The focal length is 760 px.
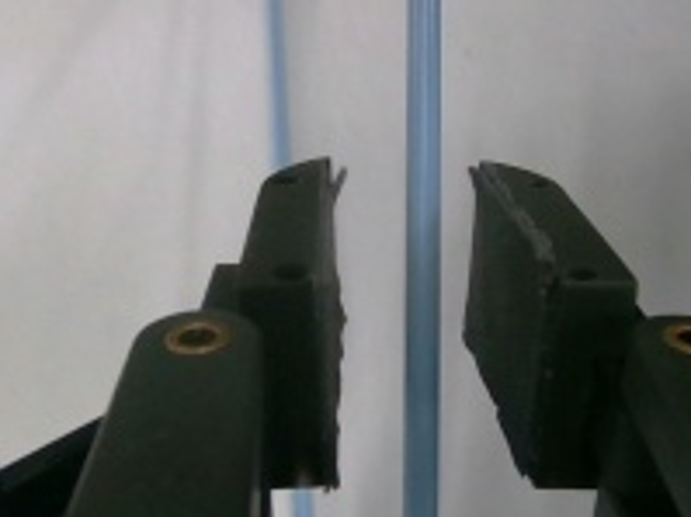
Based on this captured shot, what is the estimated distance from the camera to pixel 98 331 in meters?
0.22

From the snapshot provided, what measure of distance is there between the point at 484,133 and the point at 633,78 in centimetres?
7.8

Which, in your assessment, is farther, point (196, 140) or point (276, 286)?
point (196, 140)

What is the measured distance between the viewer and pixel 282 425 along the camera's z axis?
0.270 feet

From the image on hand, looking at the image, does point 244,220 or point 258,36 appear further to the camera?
point 258,36

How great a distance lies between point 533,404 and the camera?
85 millimetres

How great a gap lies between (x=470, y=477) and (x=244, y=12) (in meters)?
0.19

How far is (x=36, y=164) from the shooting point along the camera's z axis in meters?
0.24

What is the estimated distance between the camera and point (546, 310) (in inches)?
3.23

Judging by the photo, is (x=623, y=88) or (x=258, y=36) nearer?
(x=258, y=36)

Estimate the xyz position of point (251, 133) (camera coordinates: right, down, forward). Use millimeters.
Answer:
(-32, -42, 259)

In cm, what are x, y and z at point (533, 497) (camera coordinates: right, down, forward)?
(5.4, 6.9, 21.3)

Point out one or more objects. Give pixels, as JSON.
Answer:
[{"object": "thin blue tube", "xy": [421, 230]}]

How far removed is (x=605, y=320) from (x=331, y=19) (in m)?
0.23

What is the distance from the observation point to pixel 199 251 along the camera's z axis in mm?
234

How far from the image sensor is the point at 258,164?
0.25 metres

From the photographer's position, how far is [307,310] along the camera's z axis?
0.08 m

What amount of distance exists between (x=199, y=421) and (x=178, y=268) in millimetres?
171
